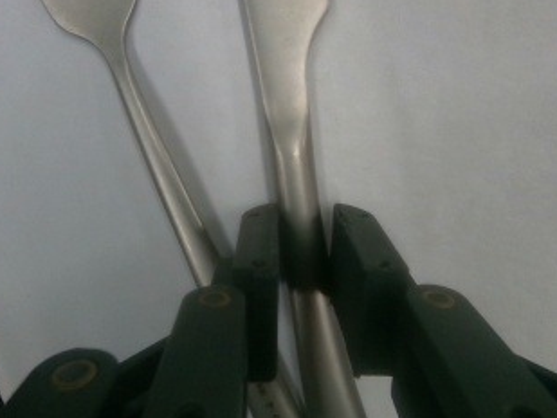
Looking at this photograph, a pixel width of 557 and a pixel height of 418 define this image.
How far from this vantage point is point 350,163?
0.11m

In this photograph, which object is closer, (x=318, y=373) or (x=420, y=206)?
(x=318, y=373)

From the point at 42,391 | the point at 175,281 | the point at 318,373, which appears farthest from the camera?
the point at 175,281

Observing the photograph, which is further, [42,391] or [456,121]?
[456,121]

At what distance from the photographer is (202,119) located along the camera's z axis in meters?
0.10

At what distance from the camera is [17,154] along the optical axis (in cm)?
10.2

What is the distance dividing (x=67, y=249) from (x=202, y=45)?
6.6cm

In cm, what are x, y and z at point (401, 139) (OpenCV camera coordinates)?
(3.4, -1.9, 10.9)

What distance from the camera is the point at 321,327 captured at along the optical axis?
9.1 centimetres

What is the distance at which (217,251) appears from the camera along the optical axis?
0.10m

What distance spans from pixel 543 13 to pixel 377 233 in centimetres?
8.1

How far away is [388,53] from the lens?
0.343ft

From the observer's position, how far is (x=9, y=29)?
96 mm

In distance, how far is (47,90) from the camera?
0.327 feet

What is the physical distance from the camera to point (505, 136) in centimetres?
11.1

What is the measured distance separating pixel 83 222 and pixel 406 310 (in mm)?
86

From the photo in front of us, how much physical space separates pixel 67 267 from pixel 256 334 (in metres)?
0.07

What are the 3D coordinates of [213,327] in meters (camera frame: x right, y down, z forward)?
(-0.010, 0.018, 0.060)

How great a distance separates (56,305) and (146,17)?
0.269 ft

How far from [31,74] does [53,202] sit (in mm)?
33

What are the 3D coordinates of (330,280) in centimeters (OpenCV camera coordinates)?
(1.2, 1.6, 9.0)

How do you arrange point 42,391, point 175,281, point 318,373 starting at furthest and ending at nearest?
point 175,281 > point 318,373 > point 42,391
